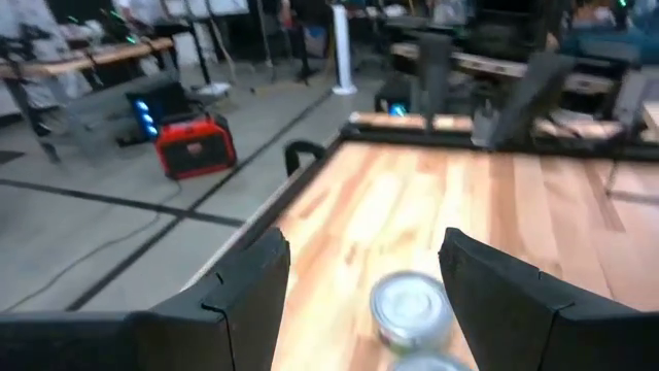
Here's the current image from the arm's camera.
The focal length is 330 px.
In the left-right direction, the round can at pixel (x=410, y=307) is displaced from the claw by 7.1 cm right.
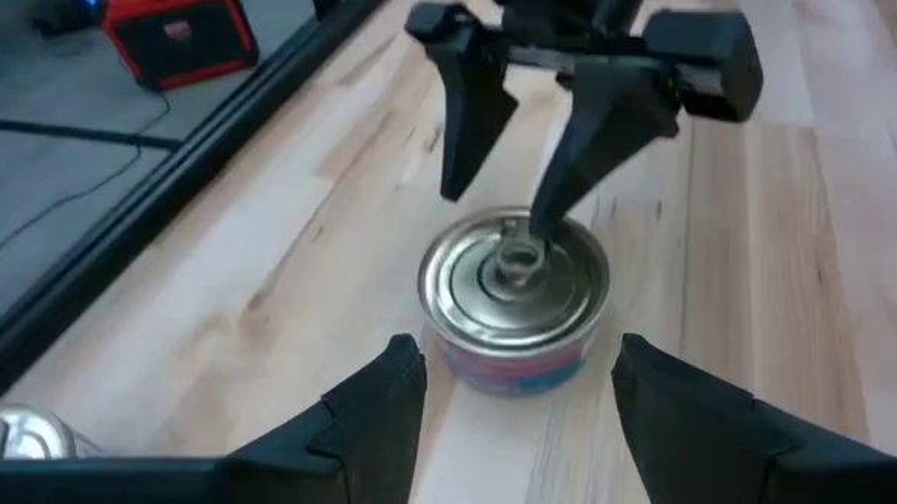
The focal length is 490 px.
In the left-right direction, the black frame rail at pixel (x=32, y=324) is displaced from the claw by 25.1 cm left.
